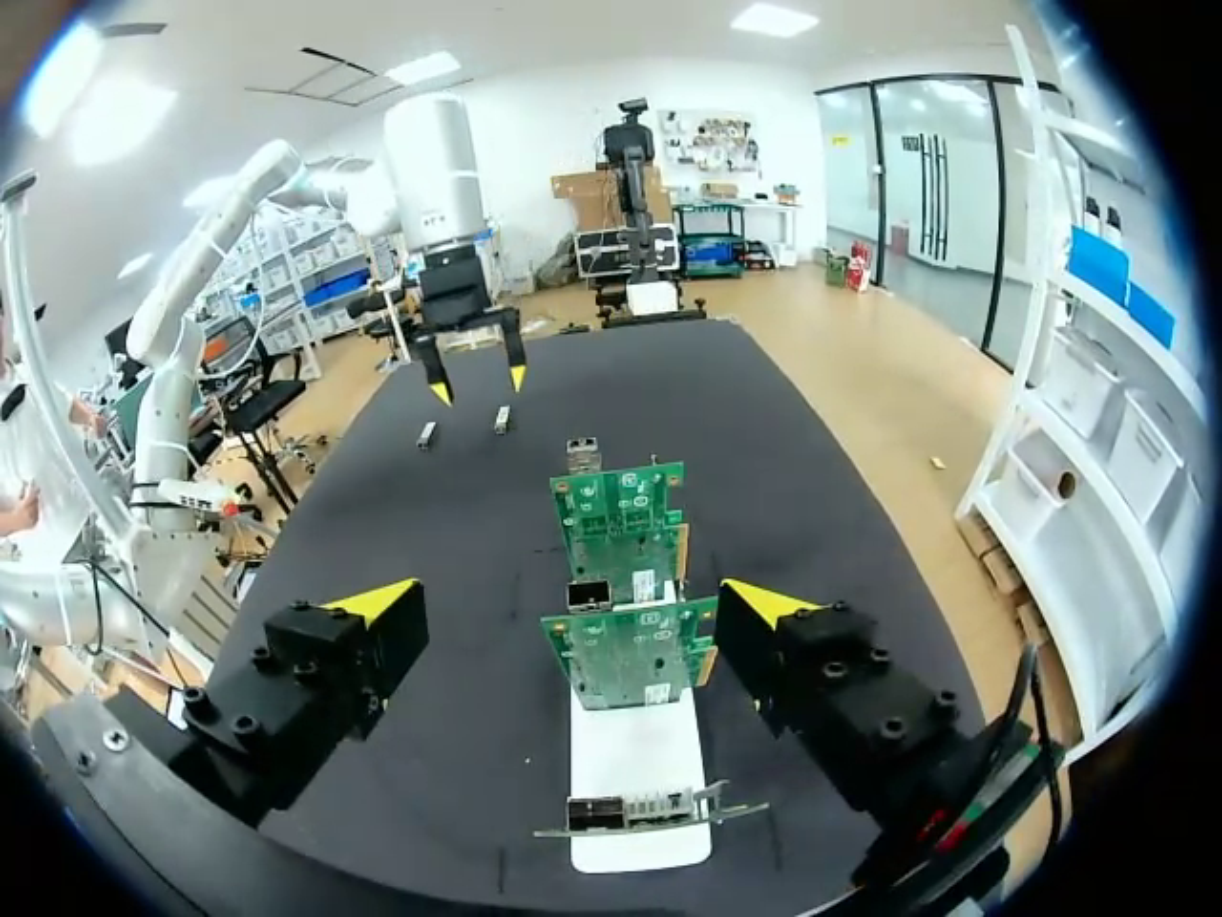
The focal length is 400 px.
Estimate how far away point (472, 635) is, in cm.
28.1
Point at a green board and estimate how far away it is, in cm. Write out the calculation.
Location: (621, 524)
Opposite edges: (565, 543), (679, 529)
Size in pixels = sqrt((679 - 565)**2 + (543 - 529)**2) = 115 px
Real size ~ 6.3 cm
Depth = focal length * real size / size in pixels = 400 * 6.3 / 115 = 21.9 cm
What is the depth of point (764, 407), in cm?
46.8
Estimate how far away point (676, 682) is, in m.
0.175
